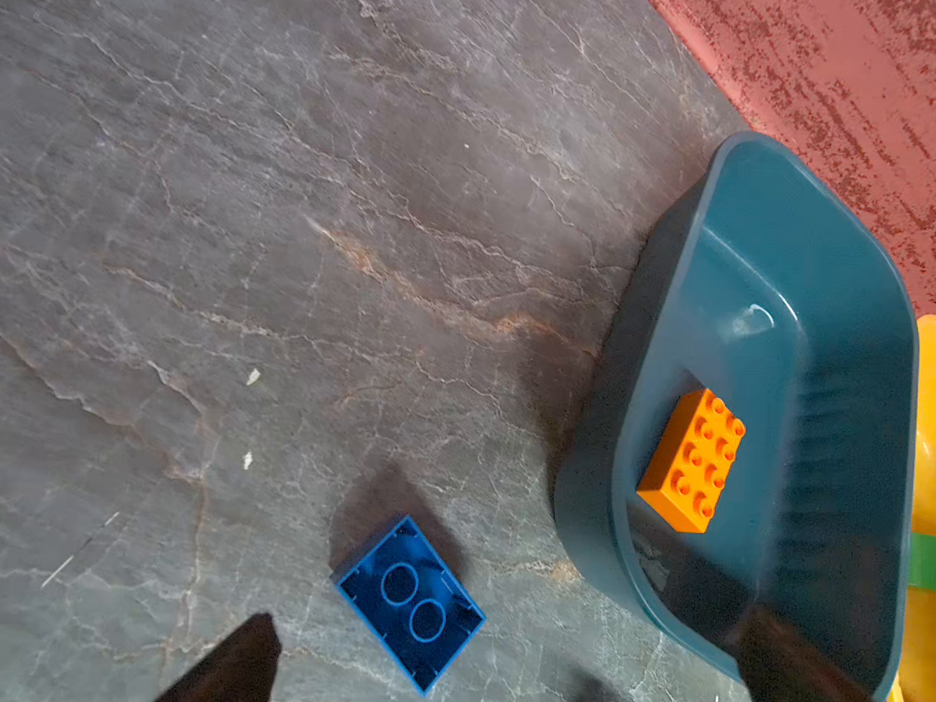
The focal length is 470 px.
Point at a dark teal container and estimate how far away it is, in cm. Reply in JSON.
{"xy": [767, 312], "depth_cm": 31.7}
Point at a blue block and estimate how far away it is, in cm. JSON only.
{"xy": [399, 586], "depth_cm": 17.0}
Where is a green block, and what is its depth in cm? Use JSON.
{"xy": [935, 575], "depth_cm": 29.9}
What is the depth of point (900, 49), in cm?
31.9
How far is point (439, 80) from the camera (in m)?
0.248
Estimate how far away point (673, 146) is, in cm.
32.4
